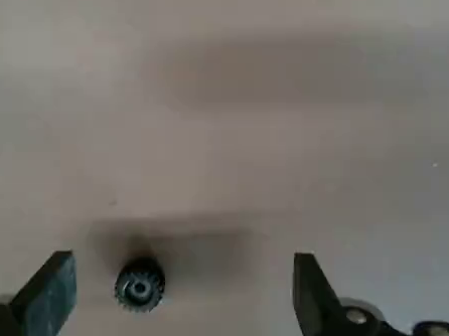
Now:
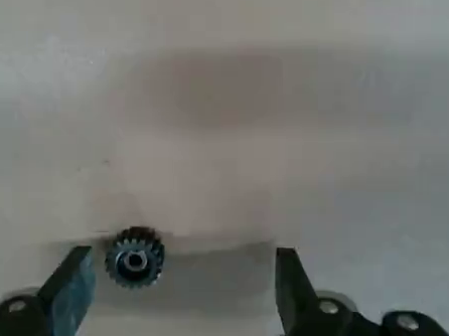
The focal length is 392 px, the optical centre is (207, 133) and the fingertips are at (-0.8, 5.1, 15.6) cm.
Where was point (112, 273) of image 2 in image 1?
[120, 298]
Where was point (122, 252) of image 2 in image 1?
[129, 282]
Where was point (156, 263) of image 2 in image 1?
[158, 290]
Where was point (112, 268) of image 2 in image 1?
[120, 294]
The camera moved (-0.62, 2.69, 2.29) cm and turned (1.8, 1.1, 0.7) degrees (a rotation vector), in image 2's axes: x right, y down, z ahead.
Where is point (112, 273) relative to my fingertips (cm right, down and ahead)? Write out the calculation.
In image 1: (120, 298)
Lens distortion: small
With the camera's turn undone = (120, 298) rotated by (-1.8, -1.1, -0.7) degrees = (113, 315)
Parallax in y = 315 - 273 = 42 px
Pixels from centre = 315 - 133 = 182 px
Depth = (focal length * move down - pixels from centre * move ahead) / parallax = (392 * 2.69 - 182 * 2.29) / 42 = (1054.48 - 416.78) / 42 = 637.7 / 42 = 15.2 cm
Right of the camera = (x - centre x) * depth / focal length = (112 - 207) * 15.2 / 392 = -3.7 cm
Down from the camera = (y - centre y) * depth / focal length = (273 - 133) * 15.2 / 392 = 5.4 cm
From the fingertips = (right, down, depth) - fingertips = (-3.7, 5.4, 15.2) - (-0.8, 5.1, 15.6) = (-2.9, 0.3, -0.4) cm
Would the fingertips close on that exact spot? maybe
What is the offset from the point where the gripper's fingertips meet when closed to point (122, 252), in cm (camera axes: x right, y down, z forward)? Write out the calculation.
In image 1: (129, 282)
Lens distortion: small
With the camera's turn undone = (129, 282) rotated by (-1.8, -1.1, -0.7) degrees = (122, 298)
Parallax in y = 298 - 252 = 46 px
Pixels from centre = 298 - 133 = 165 px
Depth = (focal length * move down - pixels from centre * move ahead) / parallax = (392 * 2.69 - 165 * 2.29) / 46 = (1054.48 - 377.85) / 46 = 676.63 / 46 = 14.7 cm
Right of the camera = (x - centre x) * depth / focal length = (122 - 207) * 14.7 / 392 = -3.2 cm
Down from the camera = (y - centre y) * depth / focal length = (252 - 133) * 14.7 / 392 = 4.5 cm
From the fingertips = (right, down, depth) - fingertips = (-3.2, 4.5, 14.7) - (-0.8, 5.1, 15.6) = (-2.4, -0.6, -0.9) cm
Would the fingertips close on that exact spot? maybe
